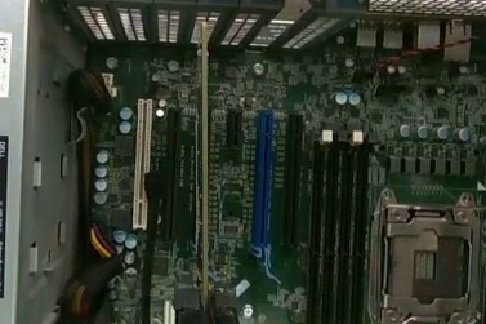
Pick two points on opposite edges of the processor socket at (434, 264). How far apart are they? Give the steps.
Actual size ≈ 7.5 cm
Edge pixels: (370, 263), (477, 265)
Apparent size = √((477 − 370)² + (265 − 263)²) = 107 px
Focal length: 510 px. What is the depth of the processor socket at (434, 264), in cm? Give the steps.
Depth = focal length × actual size / apparent size = 510 × 7.5 / 107 = 35.7 cm
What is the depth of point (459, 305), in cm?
34.5
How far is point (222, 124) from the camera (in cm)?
34.7
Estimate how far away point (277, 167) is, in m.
0.347
